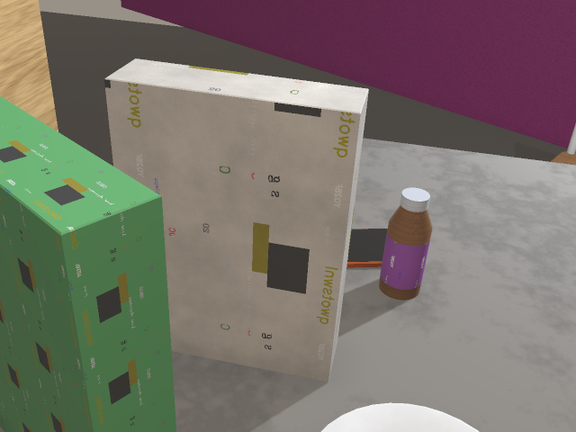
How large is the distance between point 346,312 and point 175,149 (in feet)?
0.93

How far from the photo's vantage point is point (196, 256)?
53.8 centimetres

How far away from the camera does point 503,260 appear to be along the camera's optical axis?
76.9cm

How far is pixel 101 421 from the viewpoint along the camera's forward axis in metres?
0.34

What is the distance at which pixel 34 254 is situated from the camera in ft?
1.01

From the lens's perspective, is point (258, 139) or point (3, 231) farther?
point (258, 139)

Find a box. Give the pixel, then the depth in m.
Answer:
(246, 205), 0.500 m

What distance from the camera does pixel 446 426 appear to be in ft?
1.72

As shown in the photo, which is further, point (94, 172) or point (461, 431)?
point (461, 431)

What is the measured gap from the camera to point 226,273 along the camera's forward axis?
0.54m

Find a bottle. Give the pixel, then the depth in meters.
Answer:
(406, 246), 0.654 meters

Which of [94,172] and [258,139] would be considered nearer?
[94,172]

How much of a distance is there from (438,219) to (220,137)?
0.46 m

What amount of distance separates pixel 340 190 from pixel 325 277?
0.09 metres

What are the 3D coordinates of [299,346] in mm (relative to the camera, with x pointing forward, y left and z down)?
(564, -10, 120)

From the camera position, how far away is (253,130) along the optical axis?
46.5 cm

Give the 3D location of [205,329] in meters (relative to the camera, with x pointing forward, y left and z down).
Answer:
(0.580, 0.077, 0.107)

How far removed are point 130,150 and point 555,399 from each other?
1.471ft

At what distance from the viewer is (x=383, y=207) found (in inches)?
34.21
